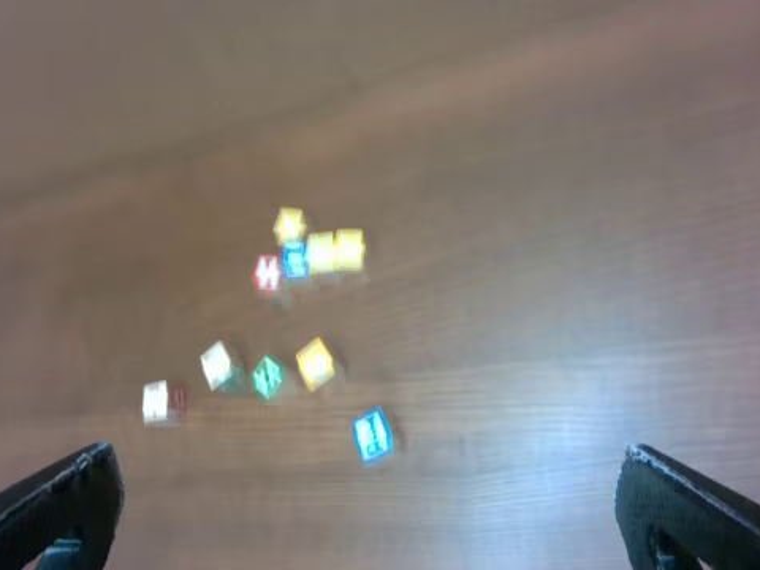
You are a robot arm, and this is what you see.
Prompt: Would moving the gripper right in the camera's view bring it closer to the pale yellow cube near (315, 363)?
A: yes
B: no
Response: B

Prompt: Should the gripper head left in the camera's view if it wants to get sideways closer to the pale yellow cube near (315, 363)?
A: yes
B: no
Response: A

